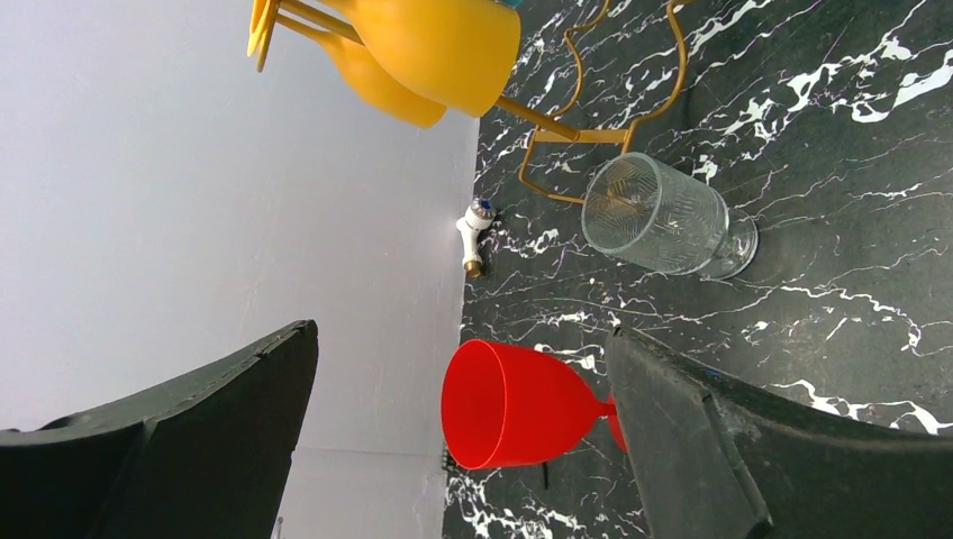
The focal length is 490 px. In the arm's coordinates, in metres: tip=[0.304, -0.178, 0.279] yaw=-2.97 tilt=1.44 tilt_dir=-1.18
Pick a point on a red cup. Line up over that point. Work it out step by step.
Red cup: at (520, 409)
Spot straight below the gripper: (856, 406)
Offset right in the picture ≈ -0.113 m
Offset up in the picture ≈ 0.001 m
Picture right, in the arm's axes = (cos(yaw), sin(yaw)) = (cos(-2.97), sin(-2.97)) = (-0.985, -0.171)
Picture up, in the arm's axes = (-sin(yaw), cos(yaw)) = (0.171, -0.985)
Move = offset right × picture right + offset up × picture up = -0.113 × (-0.985, -0.171) + 0.001 × (0.171, -0.985) = (0.111, 0.018) m
New position = tip + move = (0.304, -0.178) + (0.111, 0.018) = (0.415, -0.160) m
Distance to move = √(0.111² + 0.018²) = 0.112 m
Lined up before the move (within 0.02 m)? 0.112 ≥ 0.02, so no
